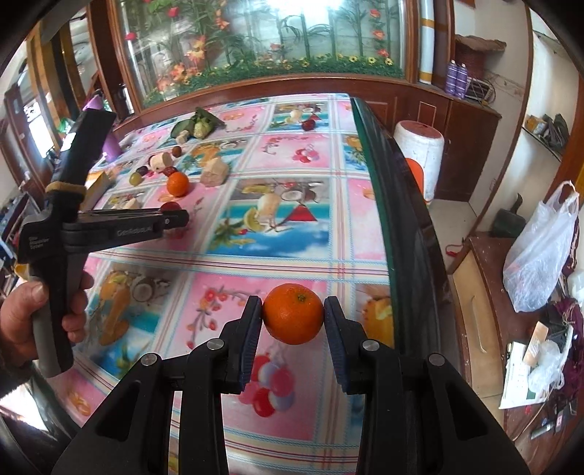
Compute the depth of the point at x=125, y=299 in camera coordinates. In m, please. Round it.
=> 0.19 m
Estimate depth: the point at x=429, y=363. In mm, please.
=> 60 mm
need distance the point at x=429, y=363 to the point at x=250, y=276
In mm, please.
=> 157 mm
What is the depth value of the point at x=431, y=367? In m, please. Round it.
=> 0.06 m
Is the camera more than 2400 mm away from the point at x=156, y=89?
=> No
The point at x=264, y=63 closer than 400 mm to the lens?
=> No
